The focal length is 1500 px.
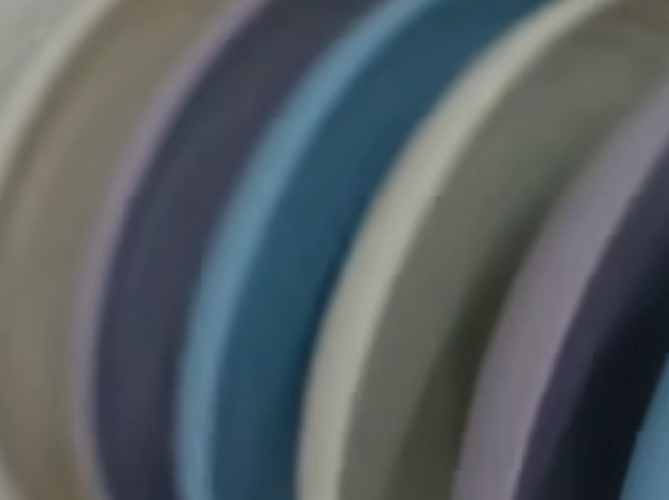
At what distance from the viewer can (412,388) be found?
1.048ft

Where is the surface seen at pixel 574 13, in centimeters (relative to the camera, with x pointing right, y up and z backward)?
(5.4, 5.4, -33.5)

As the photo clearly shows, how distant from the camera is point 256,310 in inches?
12.79

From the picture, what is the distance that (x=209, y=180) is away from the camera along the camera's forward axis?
1.174 ft

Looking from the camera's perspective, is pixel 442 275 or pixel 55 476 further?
pixel 55 476

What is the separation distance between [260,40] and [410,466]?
0.111 metres

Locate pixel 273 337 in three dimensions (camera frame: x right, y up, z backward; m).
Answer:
(-0.013, -0.019, -0.329)

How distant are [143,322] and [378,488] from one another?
2.78 inches

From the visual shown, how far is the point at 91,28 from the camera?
38.6 cm

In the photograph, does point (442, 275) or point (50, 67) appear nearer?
point (442, 275)

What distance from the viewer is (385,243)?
1.018 feet

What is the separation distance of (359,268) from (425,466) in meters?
0.048

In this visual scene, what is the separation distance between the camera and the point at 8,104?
38.5 cm

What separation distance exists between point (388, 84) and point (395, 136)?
0.012 m

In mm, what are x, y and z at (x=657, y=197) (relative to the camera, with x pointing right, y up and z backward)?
(65, 10, -298)

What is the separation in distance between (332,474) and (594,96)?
10.8 cm

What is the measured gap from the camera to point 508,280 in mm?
335

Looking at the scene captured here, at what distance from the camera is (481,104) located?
32.0 centimetres

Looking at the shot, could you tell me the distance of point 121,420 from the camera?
1.153 ft

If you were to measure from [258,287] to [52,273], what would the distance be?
0.083m
